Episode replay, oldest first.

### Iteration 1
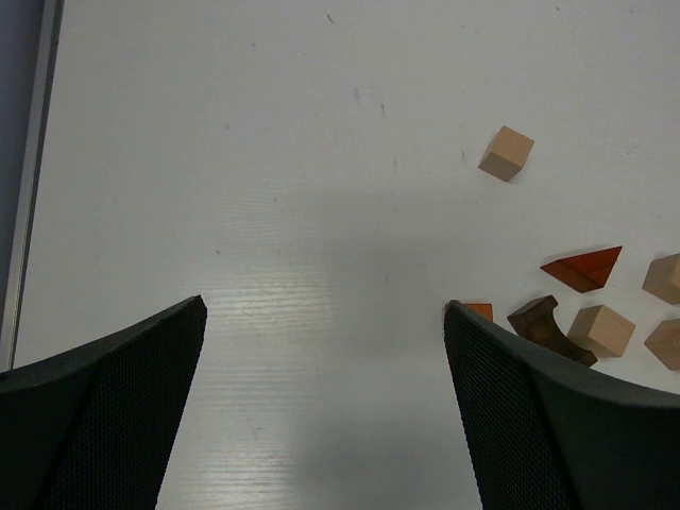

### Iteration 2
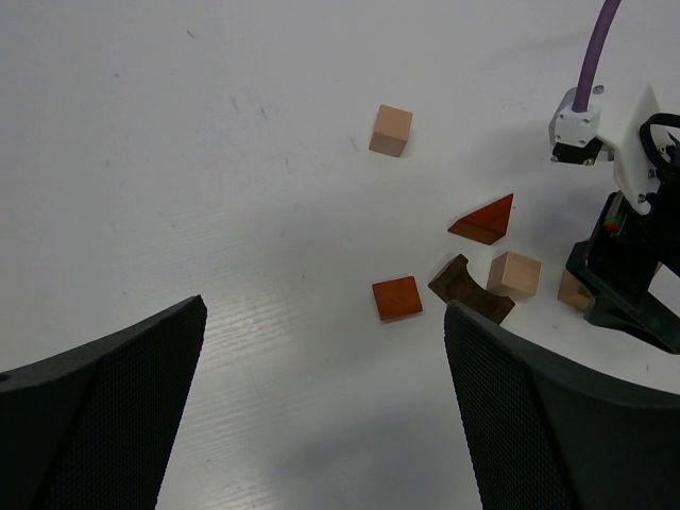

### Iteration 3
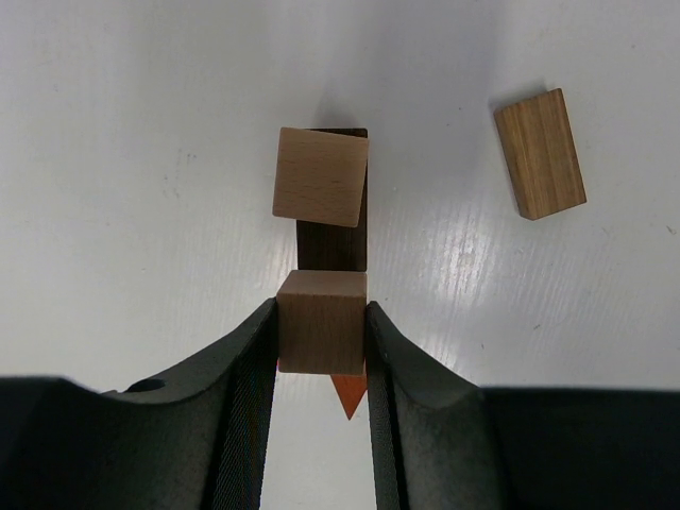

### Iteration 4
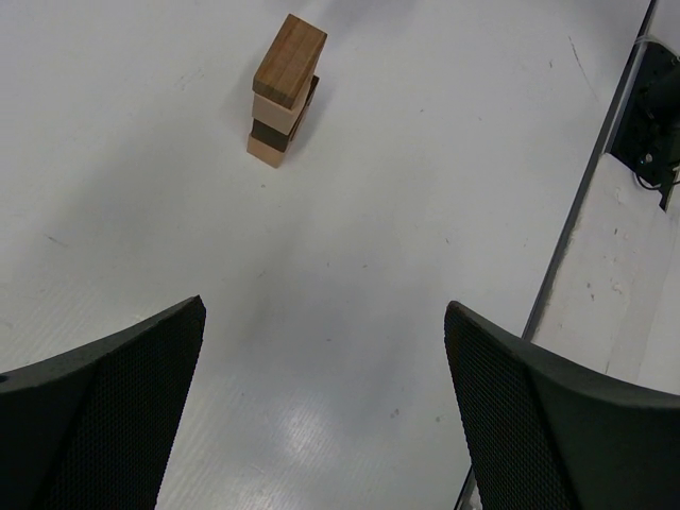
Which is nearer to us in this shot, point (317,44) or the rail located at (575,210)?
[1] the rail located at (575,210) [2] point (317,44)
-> 2
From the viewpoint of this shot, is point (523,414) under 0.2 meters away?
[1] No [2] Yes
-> 2
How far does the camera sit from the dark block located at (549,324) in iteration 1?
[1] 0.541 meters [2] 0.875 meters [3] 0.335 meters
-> 3
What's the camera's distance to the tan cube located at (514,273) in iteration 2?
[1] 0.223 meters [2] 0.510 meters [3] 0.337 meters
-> 3
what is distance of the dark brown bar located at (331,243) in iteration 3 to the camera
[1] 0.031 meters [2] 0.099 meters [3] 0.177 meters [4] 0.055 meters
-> 3
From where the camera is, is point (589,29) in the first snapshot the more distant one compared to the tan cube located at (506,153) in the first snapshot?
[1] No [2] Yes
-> 2
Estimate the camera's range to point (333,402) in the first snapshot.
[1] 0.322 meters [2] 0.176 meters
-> 1
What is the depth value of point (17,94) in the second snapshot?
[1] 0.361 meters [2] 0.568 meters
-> 1
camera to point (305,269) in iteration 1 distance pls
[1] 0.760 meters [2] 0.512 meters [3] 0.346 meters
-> 3
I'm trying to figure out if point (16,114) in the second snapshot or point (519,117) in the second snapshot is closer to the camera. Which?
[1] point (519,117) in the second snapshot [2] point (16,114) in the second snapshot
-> 2
